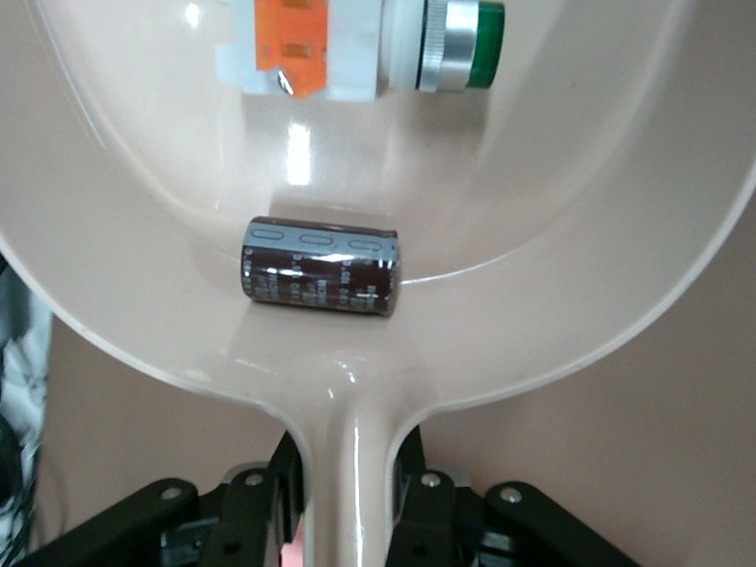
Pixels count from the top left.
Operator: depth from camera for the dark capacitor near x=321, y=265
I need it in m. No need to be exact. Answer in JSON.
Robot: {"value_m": 0.16}
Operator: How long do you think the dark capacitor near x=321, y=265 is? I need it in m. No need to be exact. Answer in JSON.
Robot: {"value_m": 0.06}
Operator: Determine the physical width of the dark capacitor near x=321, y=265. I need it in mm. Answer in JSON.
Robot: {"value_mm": 31}
